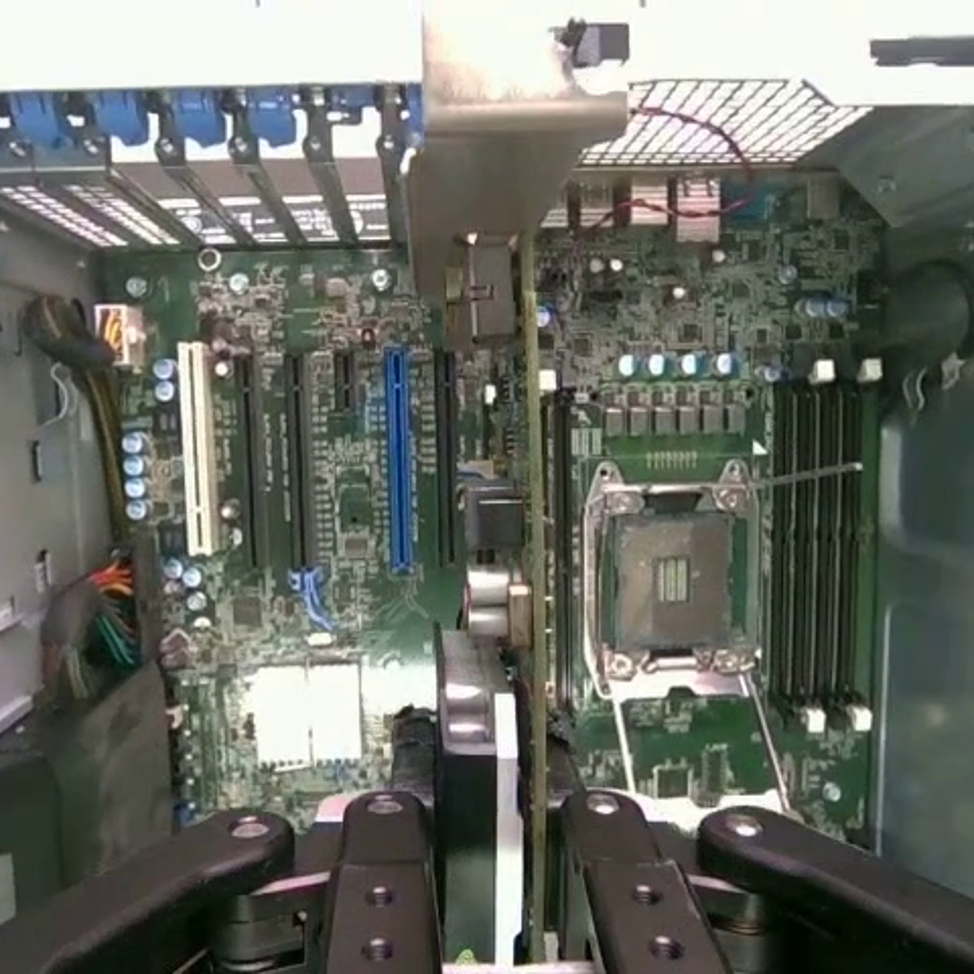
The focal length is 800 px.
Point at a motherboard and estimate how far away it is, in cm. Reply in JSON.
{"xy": [311, 435], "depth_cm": 33.3}
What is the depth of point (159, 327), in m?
0.327
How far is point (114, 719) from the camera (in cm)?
27.1
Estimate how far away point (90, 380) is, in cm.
31.2
